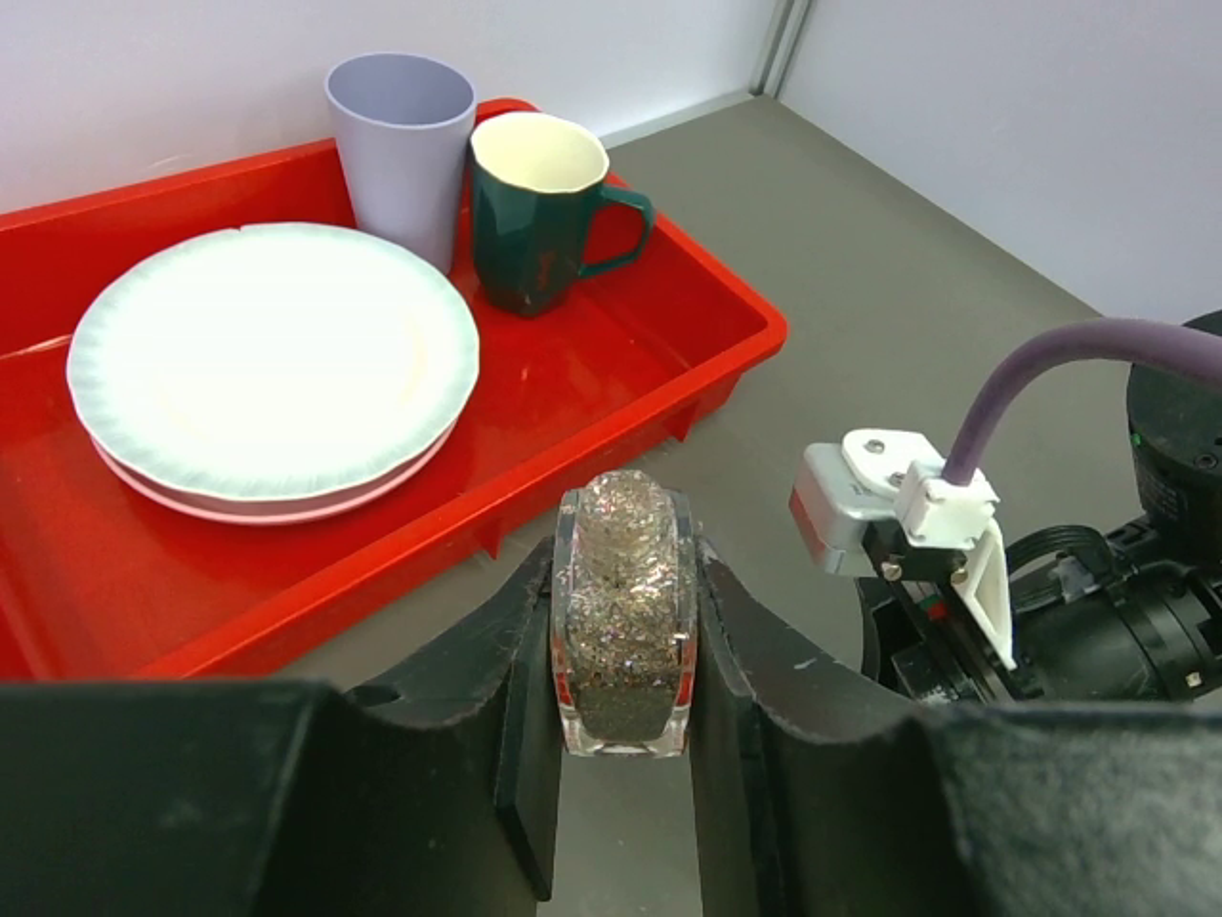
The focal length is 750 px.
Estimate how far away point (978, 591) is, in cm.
21.9
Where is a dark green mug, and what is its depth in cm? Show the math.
Pixel: (541, 190)
Edge pixels: (493, 119), (584, 276)
Apparent span = √((584 - 493)² + (276 - 119)²) = 181 px
True span ≈ 11.2 cm
Depth = focal length · true span / apparent span = 750 · 11.2 / 181 = 46.4 cm
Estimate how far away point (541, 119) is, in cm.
47.0
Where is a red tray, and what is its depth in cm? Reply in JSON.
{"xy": [121, 587], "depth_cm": 35.8}
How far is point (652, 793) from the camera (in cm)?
35.3
